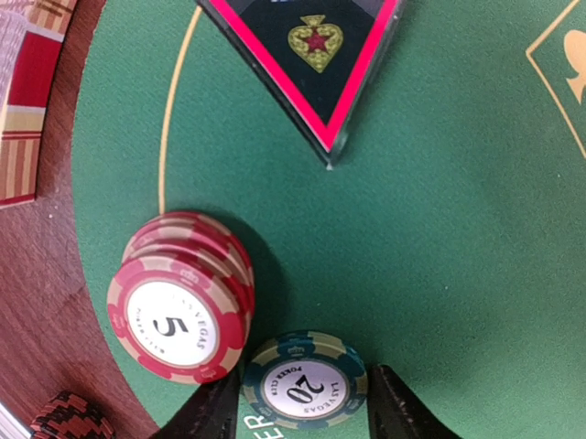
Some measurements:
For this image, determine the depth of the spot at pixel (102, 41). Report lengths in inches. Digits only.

2.9

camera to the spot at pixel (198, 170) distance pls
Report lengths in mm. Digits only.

81

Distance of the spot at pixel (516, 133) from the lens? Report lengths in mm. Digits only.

74

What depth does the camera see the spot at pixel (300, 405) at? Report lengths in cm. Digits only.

8.7

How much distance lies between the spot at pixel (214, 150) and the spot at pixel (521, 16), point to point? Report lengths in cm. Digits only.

10.3

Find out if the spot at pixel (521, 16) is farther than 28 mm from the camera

Yes.

